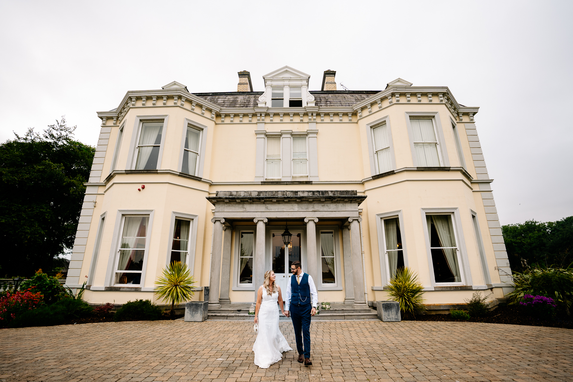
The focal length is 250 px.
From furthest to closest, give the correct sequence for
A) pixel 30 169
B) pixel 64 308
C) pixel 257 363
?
1. pixel 30 169
2. pixel 64 308
3. pixel 257 363

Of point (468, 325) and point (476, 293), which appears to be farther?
point (476, 293)

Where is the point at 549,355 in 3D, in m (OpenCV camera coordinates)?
(5.21, 3.26, 4.98)

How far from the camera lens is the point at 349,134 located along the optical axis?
41.1 feet

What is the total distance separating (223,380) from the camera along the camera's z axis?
3998 millimetres

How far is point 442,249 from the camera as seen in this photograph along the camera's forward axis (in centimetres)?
972

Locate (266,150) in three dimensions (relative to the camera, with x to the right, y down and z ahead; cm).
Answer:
(-98, -201, 1260)

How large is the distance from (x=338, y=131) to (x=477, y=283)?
8449 millimetres

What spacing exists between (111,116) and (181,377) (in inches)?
518

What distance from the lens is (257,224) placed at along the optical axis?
978 centimetres

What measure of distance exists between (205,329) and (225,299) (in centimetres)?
225

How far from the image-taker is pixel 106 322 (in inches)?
325

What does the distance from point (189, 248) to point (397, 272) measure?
8.38m

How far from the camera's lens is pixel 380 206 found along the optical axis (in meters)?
10.8

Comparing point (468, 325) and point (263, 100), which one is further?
point (263, 100)

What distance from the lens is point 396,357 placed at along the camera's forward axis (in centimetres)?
499

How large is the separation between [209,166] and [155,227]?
12.0 ft

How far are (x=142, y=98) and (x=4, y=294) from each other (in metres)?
8.82

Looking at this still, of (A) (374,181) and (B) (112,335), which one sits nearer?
(B) (112,335)

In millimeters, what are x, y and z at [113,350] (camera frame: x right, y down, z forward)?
(-3727, 3438, 5418)

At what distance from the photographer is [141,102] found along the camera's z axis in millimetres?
11508

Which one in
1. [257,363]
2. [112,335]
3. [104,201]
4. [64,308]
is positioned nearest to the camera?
[257,363]

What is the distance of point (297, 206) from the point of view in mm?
9953
